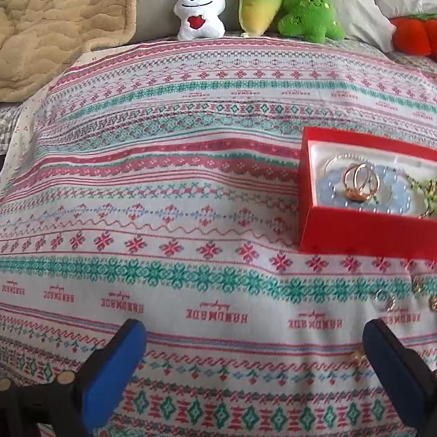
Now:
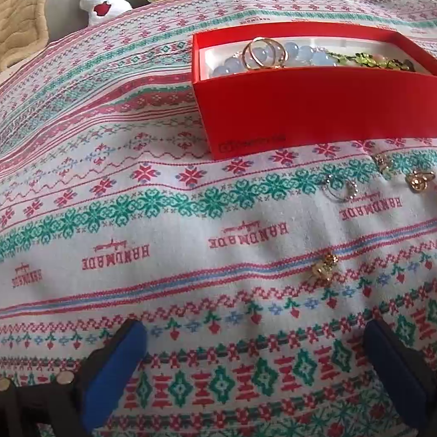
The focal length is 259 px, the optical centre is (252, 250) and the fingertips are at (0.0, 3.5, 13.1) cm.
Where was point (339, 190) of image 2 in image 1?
[382, 302]
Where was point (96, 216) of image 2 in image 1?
[205, 279]
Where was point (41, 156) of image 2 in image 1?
[137, 184]
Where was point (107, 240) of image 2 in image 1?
[213, 301]
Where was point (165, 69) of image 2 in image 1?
[264, 136]
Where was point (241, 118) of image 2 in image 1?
[333, 235]
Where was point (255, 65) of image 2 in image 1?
[352, 187]
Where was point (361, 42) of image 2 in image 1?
[432, 165]
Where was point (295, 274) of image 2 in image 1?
[339, 355]
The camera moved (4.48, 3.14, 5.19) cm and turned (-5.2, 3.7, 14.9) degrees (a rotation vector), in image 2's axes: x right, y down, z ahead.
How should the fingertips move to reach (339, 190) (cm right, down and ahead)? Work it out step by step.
Same point in image 1: (382, 302)
Lens distortion: too large to triangulate
Estimated depth: about 13.6 cm
Right of the camera: about 4.8 cm
Down from the camera: about -3.3 cm
Offset = (right, down, depth) - fingertips = (4.8, -3.3, 13.6) - (0.0, 3.5, 13.1) = (4.8, -6.8, 0.5) cm
Between the fingers? no
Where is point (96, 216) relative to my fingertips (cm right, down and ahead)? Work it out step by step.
Same point in image 1: (205, 279)
Lens distortion: too large to triangulate
Estimated depth: about 12.3 cm
Right of the camera: about -8.6 cm
Down from the camera: about -1.9 cm
Offset = (right, down, depth) - fingertips = (-8.6, -1.9, 12.3) - (0.0, 3.5, 13.1) = (-8.6, -5.4, -0.8) cm
Between the fingers? no
